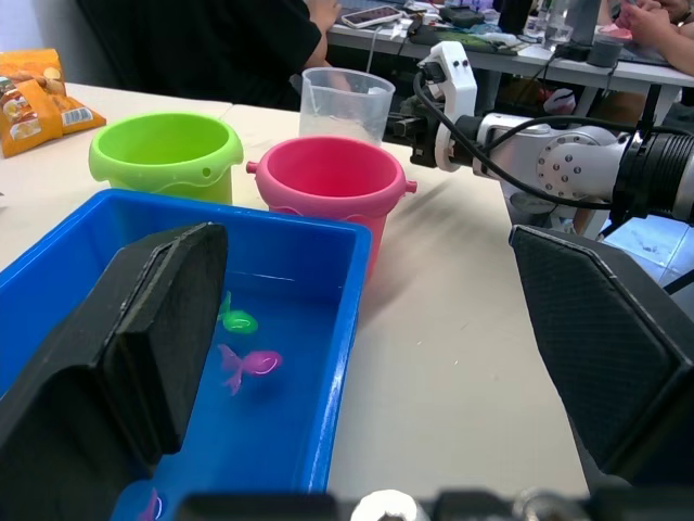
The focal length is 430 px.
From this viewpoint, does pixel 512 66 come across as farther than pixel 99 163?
Yes

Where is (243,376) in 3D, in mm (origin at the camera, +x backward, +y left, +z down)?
(-260, 62, 72)

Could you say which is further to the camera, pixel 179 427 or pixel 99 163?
pixel 99 163

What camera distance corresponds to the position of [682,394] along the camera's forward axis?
5.6 centimetres

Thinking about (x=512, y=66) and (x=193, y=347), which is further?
(x=512, y=66)

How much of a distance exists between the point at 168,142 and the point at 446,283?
0.918 feet

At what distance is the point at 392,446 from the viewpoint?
0.818 ft

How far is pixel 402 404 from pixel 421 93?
28.4 cm

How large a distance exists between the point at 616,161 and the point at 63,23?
3.257 feet

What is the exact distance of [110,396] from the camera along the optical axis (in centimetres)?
5.7

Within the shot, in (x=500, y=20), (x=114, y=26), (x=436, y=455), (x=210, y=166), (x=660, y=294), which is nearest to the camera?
(x=660, y=294)

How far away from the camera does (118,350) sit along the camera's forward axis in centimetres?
5.6

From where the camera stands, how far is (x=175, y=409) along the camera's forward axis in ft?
0.221

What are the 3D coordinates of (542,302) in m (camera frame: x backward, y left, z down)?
(-0.086, -0.040, 0.009)

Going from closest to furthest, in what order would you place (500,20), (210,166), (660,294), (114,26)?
(660,294), (210,166), (114,26), (500,20)

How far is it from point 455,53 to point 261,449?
14.69 inches

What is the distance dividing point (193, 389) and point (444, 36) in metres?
1.235

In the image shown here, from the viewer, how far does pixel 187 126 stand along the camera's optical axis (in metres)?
0.388

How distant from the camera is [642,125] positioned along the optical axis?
327mm

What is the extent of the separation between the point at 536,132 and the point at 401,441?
0.276 m

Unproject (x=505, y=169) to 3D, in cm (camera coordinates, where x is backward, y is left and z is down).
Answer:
(-38.8, -14.8, -8.0)

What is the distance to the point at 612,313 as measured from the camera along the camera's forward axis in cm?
6.5

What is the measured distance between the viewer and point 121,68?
2.837 feet
